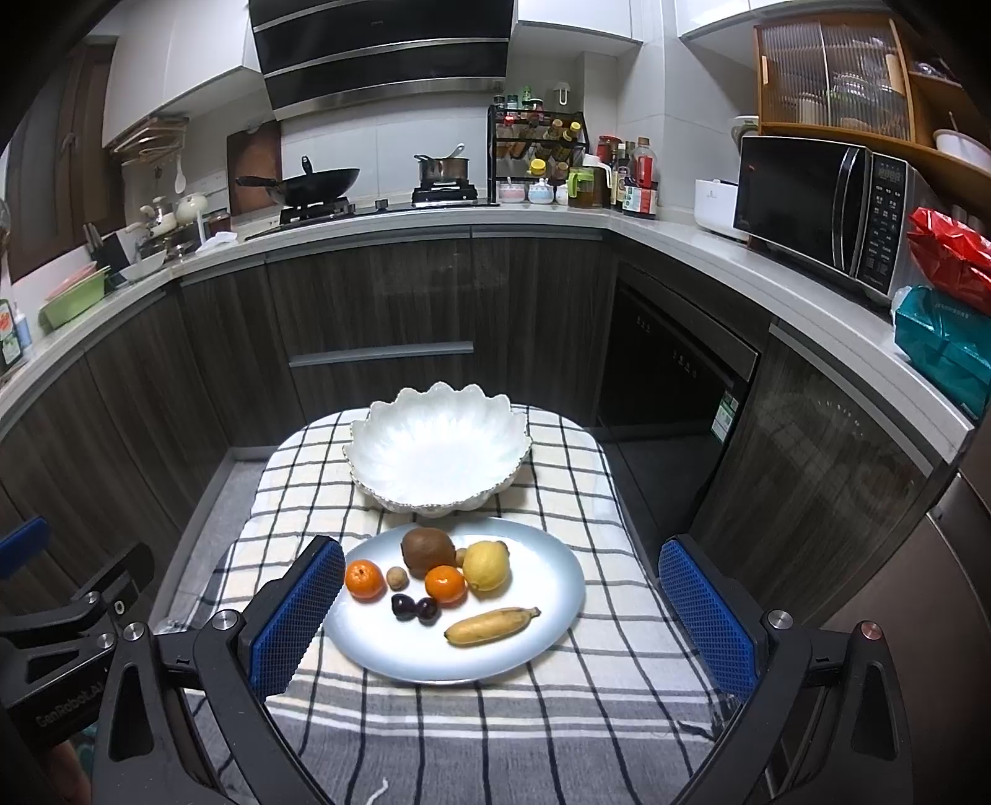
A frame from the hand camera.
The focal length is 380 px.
In the OpenGL convention, where the camera looks down the negative z axis, which object has the more negative z value, the brown kiwi or the wok? Answer in JSON.
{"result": "the wok"}
Would a camera move just long enough to touch the small nut at (395, 579) be too short to touch the wok? Answer in JSON.
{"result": "yes"}
